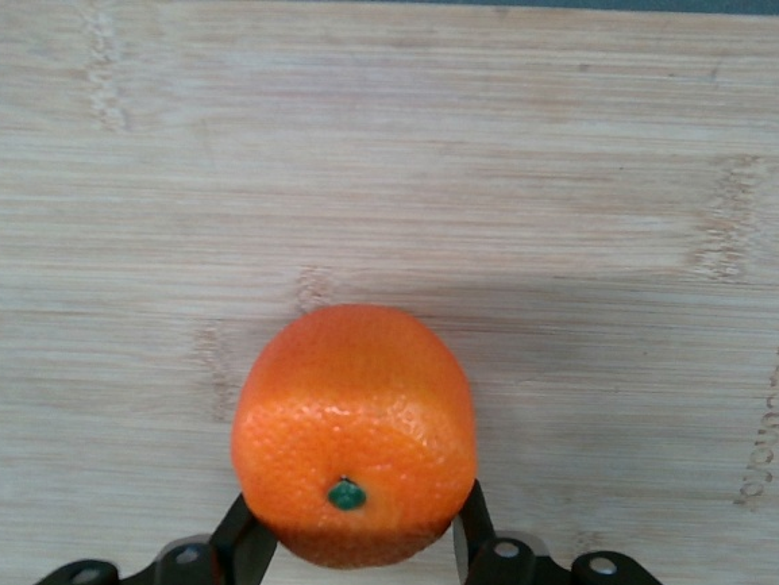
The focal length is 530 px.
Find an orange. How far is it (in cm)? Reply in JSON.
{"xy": [355, 446], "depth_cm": 12.1}
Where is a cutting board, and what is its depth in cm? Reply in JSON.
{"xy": [583, 189], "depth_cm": 15.2}
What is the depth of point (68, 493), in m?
0.195
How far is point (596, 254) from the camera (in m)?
0.158
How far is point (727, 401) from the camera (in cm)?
17.2
